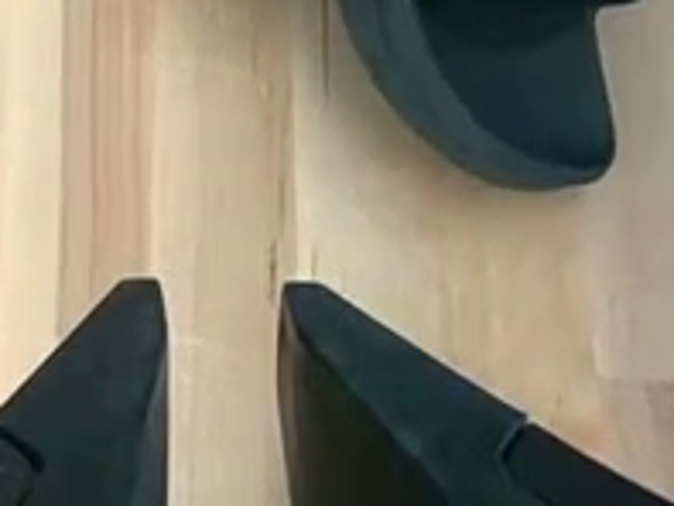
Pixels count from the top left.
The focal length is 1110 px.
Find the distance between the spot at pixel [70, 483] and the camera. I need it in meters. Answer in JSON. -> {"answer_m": 0.068}
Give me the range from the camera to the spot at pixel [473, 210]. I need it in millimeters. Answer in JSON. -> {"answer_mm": 356}
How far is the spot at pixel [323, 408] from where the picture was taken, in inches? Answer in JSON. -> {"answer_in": 3.5}
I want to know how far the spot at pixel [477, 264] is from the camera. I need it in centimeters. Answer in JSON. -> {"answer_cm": 35.2}
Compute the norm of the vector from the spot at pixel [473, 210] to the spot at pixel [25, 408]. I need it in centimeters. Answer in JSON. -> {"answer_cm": 28.7}
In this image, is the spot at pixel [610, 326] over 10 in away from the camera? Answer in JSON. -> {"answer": true}
